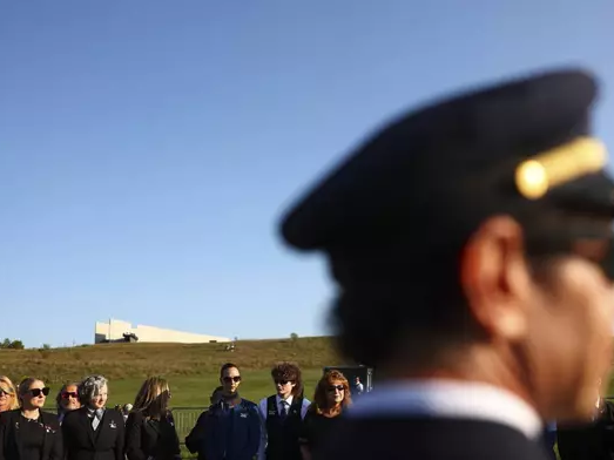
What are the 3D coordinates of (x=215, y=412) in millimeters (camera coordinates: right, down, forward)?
(-1177, 2348, 9667)

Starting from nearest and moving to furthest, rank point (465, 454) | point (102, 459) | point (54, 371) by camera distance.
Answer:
point (465, 454) → point (102, 459) → point (54, 371)

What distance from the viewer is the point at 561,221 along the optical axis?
131cm

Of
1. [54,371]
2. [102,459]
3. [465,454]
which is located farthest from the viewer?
[54,371]

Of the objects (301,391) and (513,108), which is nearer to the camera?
(513,108)

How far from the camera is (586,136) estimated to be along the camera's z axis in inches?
55.8

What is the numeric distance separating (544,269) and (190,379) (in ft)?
162

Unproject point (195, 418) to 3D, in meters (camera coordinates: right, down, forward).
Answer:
(-2.82, 4.76, 19.00)

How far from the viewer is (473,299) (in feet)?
4.11

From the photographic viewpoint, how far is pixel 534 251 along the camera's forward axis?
1.28 metres

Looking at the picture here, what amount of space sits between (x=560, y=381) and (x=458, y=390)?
7.8 inches

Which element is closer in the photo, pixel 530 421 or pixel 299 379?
pixel 530 421

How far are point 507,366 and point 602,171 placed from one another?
43 centimetres

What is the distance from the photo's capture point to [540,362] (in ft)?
4.19

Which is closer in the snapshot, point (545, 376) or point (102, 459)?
point (545, 376)

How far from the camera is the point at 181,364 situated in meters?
65.3

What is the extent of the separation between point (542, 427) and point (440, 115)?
0.60 m

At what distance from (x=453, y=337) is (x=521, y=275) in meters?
0.15

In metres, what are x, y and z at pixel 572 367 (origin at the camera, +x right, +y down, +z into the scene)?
(0.46, 0.24, 1.29)

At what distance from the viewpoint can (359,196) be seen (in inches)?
55.9

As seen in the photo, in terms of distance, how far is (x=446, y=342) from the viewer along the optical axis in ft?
4.18

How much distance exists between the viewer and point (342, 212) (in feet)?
4.76

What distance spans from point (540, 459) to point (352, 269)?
47 centimetres
